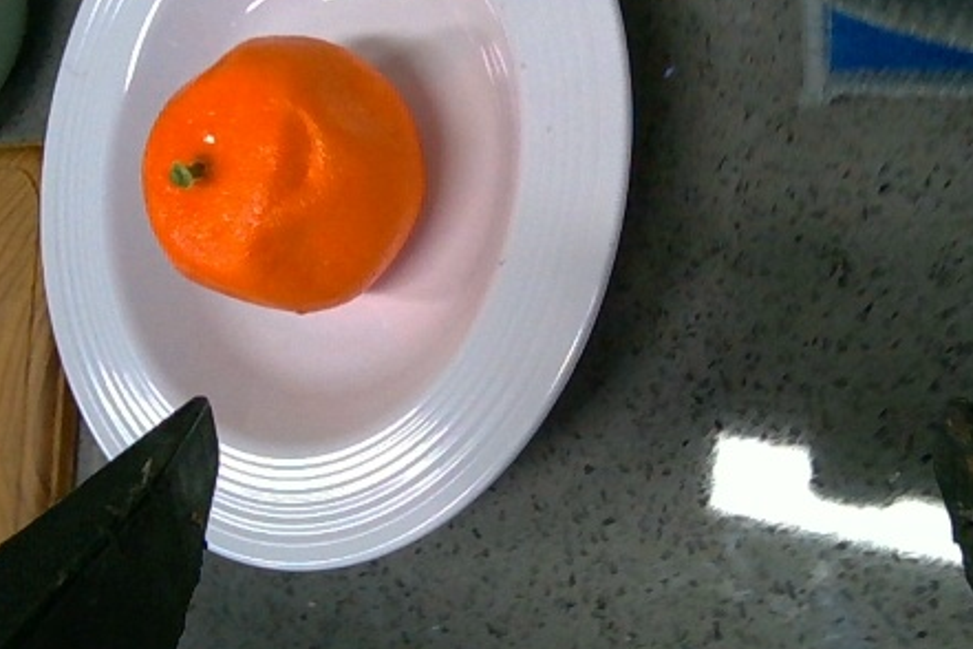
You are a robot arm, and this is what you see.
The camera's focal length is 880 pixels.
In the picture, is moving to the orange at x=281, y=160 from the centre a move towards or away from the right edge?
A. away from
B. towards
A.
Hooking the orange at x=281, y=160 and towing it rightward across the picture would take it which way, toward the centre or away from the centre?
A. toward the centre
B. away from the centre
A.
